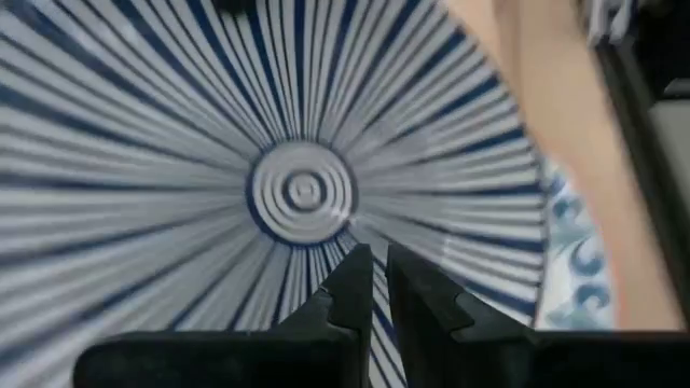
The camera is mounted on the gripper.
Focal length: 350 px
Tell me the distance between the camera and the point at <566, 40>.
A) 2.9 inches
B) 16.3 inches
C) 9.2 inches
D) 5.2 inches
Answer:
C)
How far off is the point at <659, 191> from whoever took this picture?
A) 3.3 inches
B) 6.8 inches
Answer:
B)
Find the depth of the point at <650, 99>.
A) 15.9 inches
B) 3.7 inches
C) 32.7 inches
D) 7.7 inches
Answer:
D)
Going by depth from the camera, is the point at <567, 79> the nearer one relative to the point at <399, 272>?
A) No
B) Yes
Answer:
A)
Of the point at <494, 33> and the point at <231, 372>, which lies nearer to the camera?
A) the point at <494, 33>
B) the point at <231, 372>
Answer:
B)
